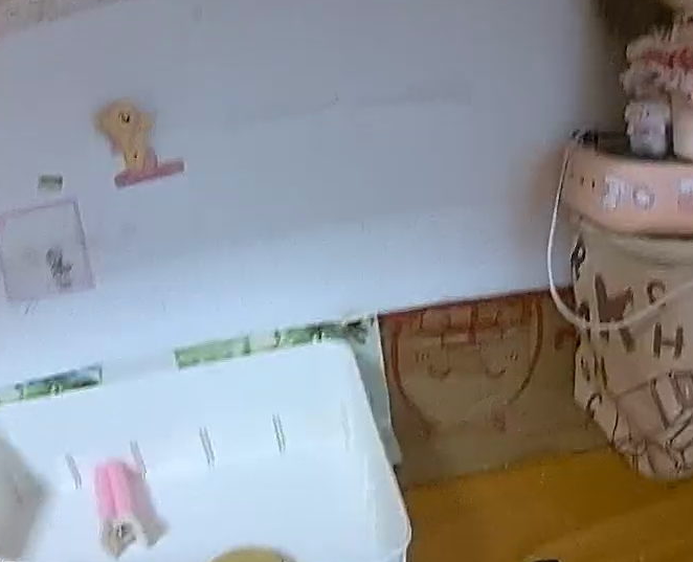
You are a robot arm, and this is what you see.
**depth of the surface at <51, 53>**
About 406 millimetres.

**Tell me how far into the scene the surface at <540, 179> sits, measured from the camera.**
About 482 millimetres.

**How far away from the viewer does the surface at <32, 383> sit?**
About 469 millimetres.

**Estimate depth: the surface at <312, 361>.**
About 484 millimetres.

**Depth of the surface at <225, 272> from the viewer?**
About 469 millimetres.

**Depth estimate for the surface at <399, 350>, please.**
About 505 millimetres.

